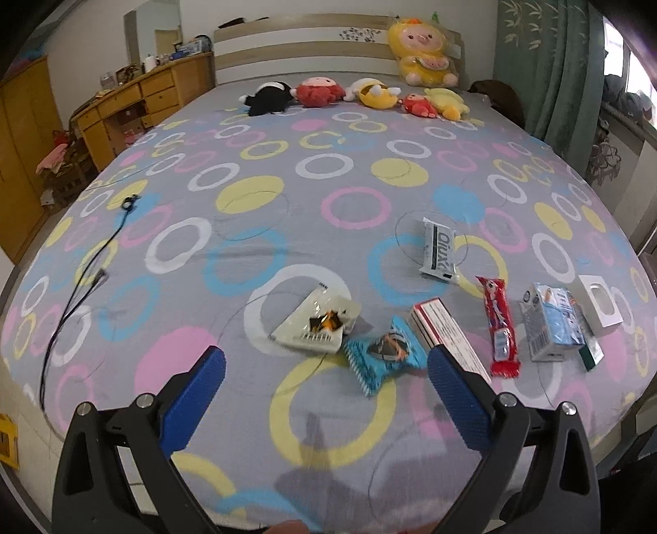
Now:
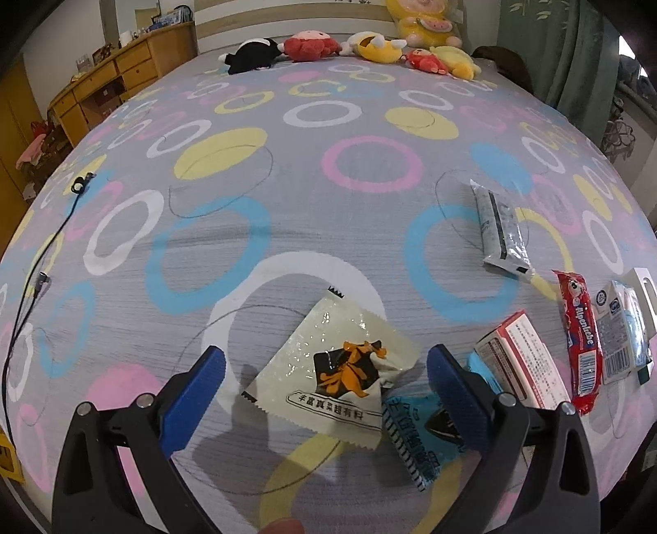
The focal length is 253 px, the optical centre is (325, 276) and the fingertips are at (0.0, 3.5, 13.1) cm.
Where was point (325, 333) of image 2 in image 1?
[316, 307]
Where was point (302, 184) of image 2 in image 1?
[308, 222]
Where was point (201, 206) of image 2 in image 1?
[241, 233]
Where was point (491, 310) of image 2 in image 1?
[420, 299]
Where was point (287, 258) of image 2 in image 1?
[297, 267]
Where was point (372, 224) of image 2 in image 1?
[350, 248]
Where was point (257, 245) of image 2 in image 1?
[279, 259]
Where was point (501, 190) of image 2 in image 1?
[449, 223]
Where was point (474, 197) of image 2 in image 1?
[424, 230]
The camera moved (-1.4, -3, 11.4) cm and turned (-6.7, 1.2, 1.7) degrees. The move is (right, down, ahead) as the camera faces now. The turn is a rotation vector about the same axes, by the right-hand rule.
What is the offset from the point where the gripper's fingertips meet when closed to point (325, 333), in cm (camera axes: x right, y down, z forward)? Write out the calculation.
Same point in image 1: (316, 307)
Lens distortion: small
Without the rotation = (316, 307) rotated by (6.7, -1.2, -1.7) degrees = (311, 278)
Shift in y = 278 − 333 = -55 px
Pixels from centre = 278 − 276 = 2 px
Depth = (focal length × move down − pixels from centre × move ahead) / shift = (253 × (-3) − 2 × 11.4) / (-55) = (-759 − 22.8) / (-55) = -781.8 / (-55) = 14.2 cm
Right of the camera = (x − centre x) × depth / focal length = (325 − 325) × 14.2 / 253 = 0.0 cm
Down from the camera = (y − centre y) × depth / focal length = (333 − 276) × 14.2 / 253 = 3.2 cm
Offset = (right, down, depth) − fingertips = (0.0, 3.2, 14.2) − (0.0, 3.5, 13.1) = (0.0, -0.3, 1.1) cm
Is that point where the fingertips would close? maybe
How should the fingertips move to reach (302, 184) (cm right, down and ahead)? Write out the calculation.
Same point in image 1: (308, 222)
Lens distortion: small
Without the rotation = (308, 222) rotated by (6.7, -1.2, -1.7) degrees = (300, 191)
Shift in y = 191 − 184 = 7 px, too small to triangulate
Estimated depth ≈ 20.5 cm
Right of the camera ≈ -1.9 cm
Down from the camera ≈ -7.9 cm
Offset = (right, down, depth) − fingertips = (-1.9, -7.9, 20.5) − (0.0, 3.5, 13.1) = (-1.9, -11.4, 7.4) cm
Is that point where the fingertips would close? no
